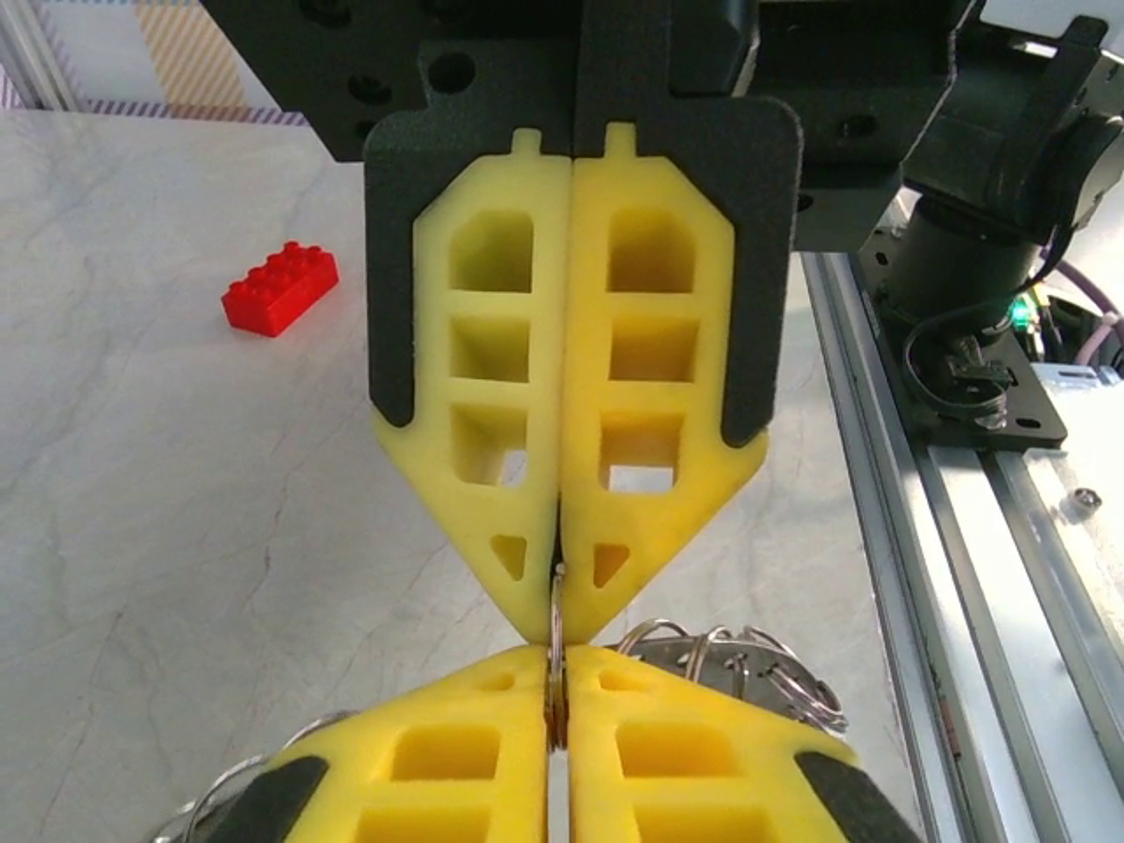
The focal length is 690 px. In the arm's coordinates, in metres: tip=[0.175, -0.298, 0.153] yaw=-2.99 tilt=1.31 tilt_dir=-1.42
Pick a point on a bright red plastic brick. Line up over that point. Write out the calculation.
Bright red plastic brick: at (264, 302)
Spot straight below the gripper: (558, 684)
Offset right in the image ≈ -0.156 m
Offset up in the image ≈ 0.276 m
Image right, in the arm's axes = (cos(yaw), sin(yaw)) = (cos(-2.99), sin(-2.99)) = (-0.989, -0.151)
Image up, in the arm's axes = (-sin(yaw), cos(yaw)) = (0.151, -0.989)
Move = offset right × image right + offset up × image up = -0.156 × (-0.989, -0.151) + 0.276 × (0.151, -0.989) = (0.196, -0.249) m
Target = tip + move = (0.175, -0.298) + (0.196, -0.249) = (0.371, -0.547) m
Length of the move = √(0.196² + (-0.249)²) = 0.317 m
Lined up already (within 0.02 m)? 0.317 ≥ 0.02, so no
